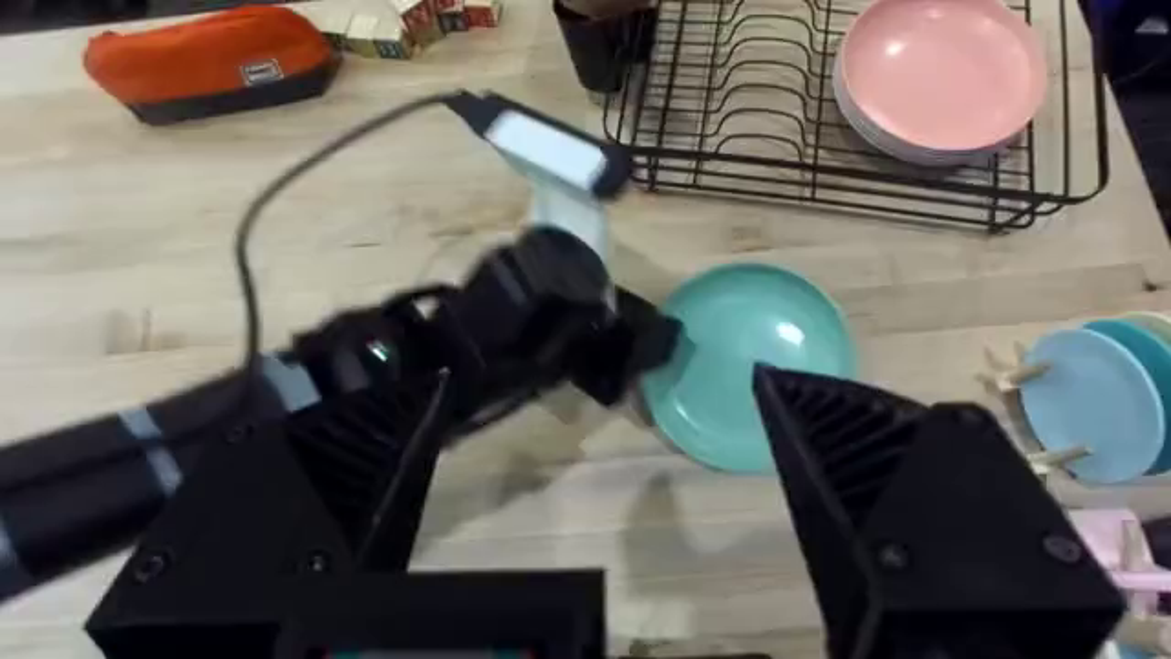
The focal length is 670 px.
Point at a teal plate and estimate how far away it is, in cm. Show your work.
Location: (758, 317)
Opposite edges: (675, 441), (806, 282)
Span in pixels = √((806 − 675)² + (441 − 282)²) = 206 px
Physical span ≈ 17.1 cm
Distance = focal length × physical span ÷ span in pixels = 670 × 17.1 ÷ 206 = 55.6 cm
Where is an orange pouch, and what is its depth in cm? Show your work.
Location: (246, 57)
Opposite edges: (99, 84), (328, 43)
Span in pixels = √((328 − 99)² + (84 − 43)²) = 233 px
Physical span ≈ 23.0 cm
Distance = focal length × physical span ÷ span in pixels = 670 × 23.0 ÷ 233 = 66.1 cm
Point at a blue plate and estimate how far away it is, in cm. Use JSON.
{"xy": [1091, 401], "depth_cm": 48.7}
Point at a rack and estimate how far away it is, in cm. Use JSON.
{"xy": [729, 125], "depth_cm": 66.5}
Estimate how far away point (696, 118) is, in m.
0.670
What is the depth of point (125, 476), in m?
0.303
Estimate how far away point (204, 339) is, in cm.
63.7
